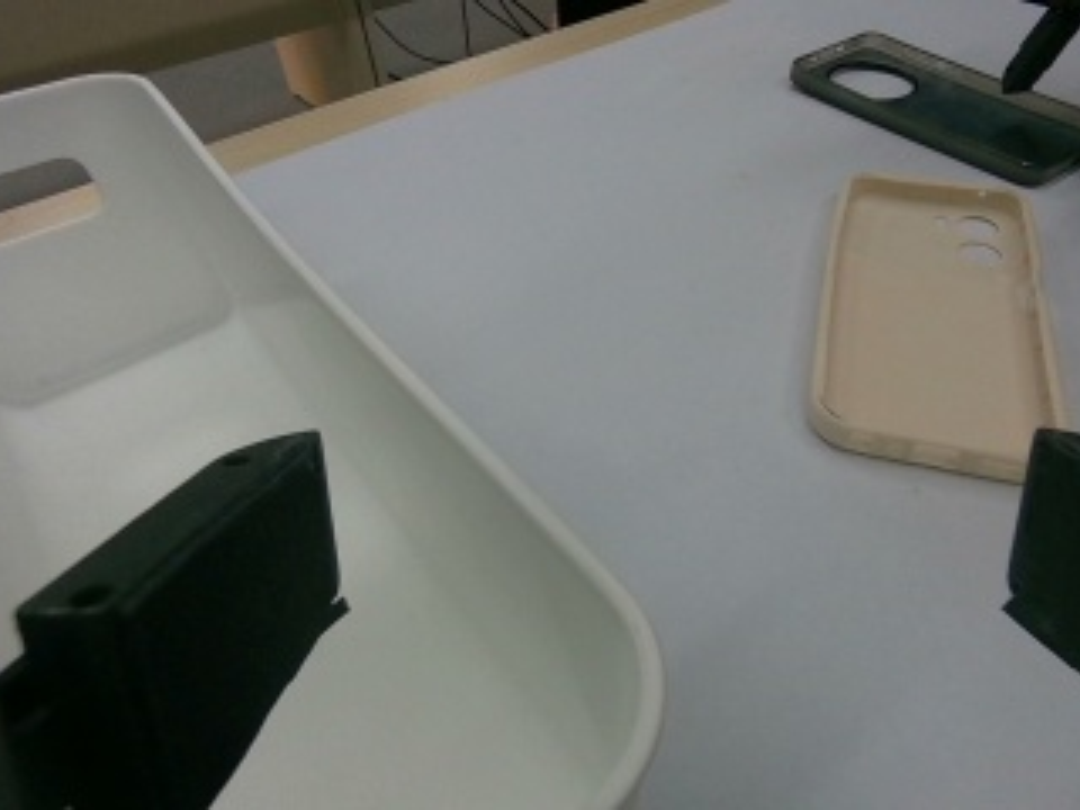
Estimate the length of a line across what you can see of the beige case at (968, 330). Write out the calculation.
Physical size: about 8.4 cm
Edges: (822, 310), (1052, 342)
Size in pixels = sqrt((1052 - 822)^2 + (342 - 310)^2) = 232 px
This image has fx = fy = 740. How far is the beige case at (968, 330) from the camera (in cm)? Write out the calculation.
Depth = focal length * physical size / size in pixels = 740 * 8.4 / 232 = 26.8 cm
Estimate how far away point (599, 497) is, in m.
0.230
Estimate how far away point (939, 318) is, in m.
0.286
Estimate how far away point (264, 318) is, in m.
0.242
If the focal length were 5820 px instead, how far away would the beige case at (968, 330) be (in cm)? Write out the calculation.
Depth = focal length * physical size / size in pixels = 5820 * 8.4 / 232 = 210.7 cm
